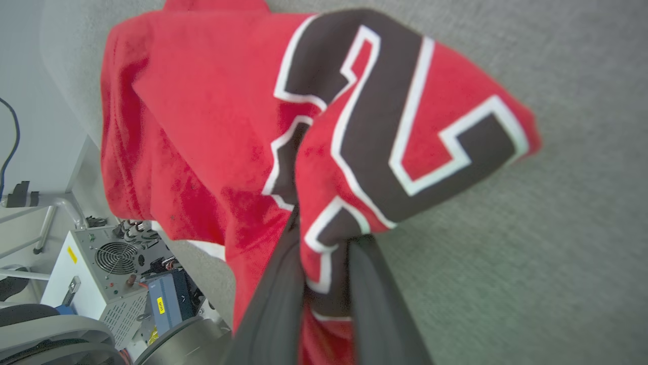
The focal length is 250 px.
Locate the garment and estimate the distance from the camera (cm). (Use "absent" if it's out of view.)
Answer:
<203, 101>, 11.4 cm
For this image, determine the depth of the surface at <471, 319>.
Answer:
~9.6 cm.
Give the depth of the surface at <138, 178> relative to the camera.
Answer:
~15.0 cm.
